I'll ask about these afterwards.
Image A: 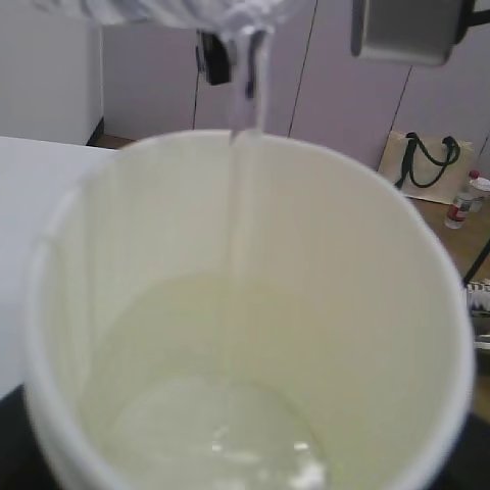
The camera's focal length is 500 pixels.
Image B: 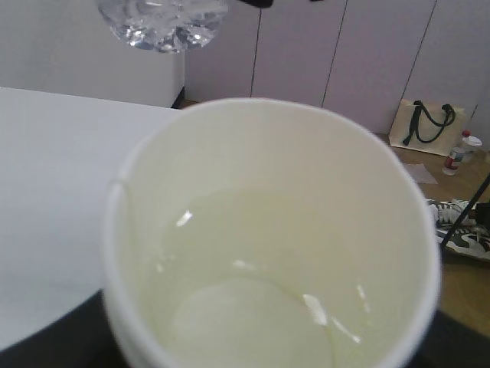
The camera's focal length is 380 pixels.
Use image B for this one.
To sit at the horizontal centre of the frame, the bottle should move left.
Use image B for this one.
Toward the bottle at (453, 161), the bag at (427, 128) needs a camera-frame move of 12 cm to the right, 19 cm down and 5 cm back.
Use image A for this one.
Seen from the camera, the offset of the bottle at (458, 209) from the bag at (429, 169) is 10 cm to the right, 18 cm down and 5 cm back.
